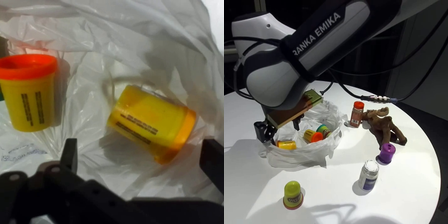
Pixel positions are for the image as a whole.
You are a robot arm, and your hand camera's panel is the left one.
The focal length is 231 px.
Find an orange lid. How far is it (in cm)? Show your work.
Location: (185, 133)
Opposite edges: (161, 164), (193, 111)
Apparent size = sqrt((193 - 161)**2 + (164 - 111)**2) = 62 px
Actual size ~ 4.7 cm
Depth = focal length * actual size / apparent size = 231 * 4.7 / 62 = 17.5 cm
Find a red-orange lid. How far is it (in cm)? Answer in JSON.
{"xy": [24, 73], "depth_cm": 16.8}
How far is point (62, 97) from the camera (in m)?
0.213
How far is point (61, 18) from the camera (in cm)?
17.6
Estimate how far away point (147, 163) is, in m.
0.213
